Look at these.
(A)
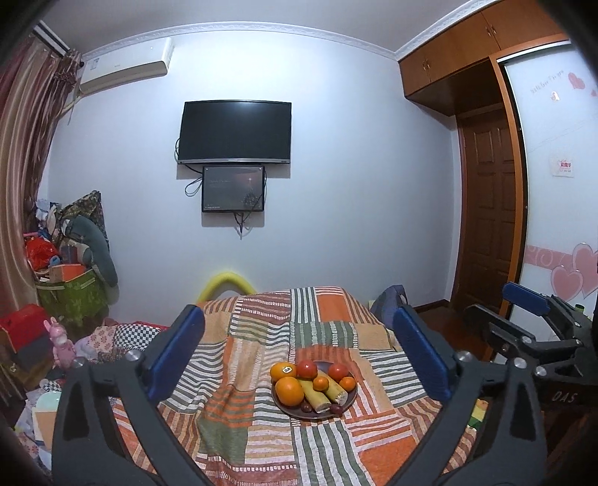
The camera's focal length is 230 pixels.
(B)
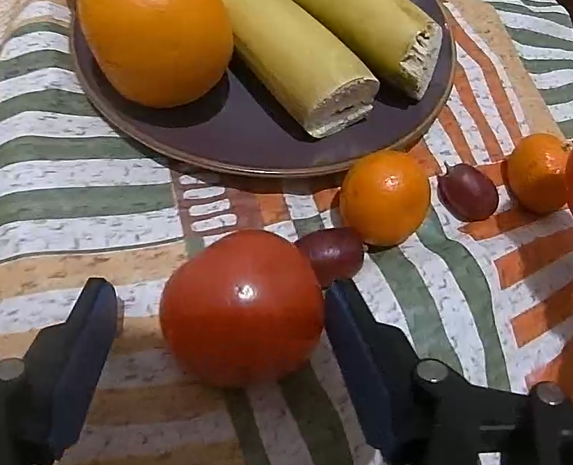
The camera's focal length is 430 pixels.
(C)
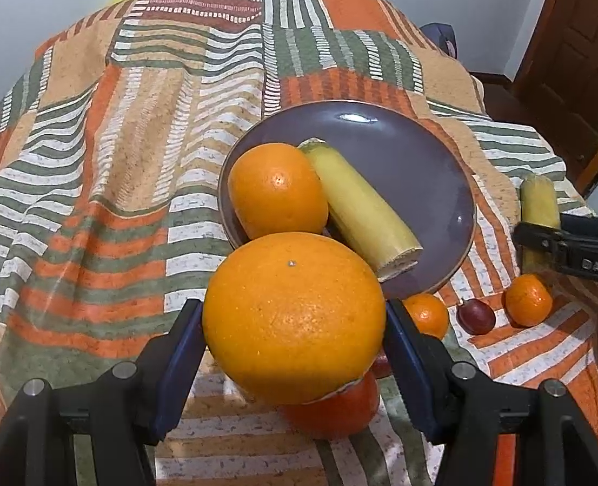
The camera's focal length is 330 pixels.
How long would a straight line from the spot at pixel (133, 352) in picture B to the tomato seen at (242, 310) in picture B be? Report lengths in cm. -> roughly 4.7 cm
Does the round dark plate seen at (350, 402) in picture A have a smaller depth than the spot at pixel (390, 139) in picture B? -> no
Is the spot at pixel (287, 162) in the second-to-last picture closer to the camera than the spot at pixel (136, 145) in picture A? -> yes
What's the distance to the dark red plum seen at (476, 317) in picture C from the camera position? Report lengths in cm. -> roughly 18.4 cm
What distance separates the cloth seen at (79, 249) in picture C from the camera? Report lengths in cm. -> roughly 19.0 cm
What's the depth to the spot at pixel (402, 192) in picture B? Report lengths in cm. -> roughly 14.2 cm
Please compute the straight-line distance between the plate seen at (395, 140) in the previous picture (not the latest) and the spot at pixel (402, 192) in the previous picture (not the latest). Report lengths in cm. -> roughly 3.5 cm
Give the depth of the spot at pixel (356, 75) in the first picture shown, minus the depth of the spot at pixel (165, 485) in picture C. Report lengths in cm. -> 136.7 cm
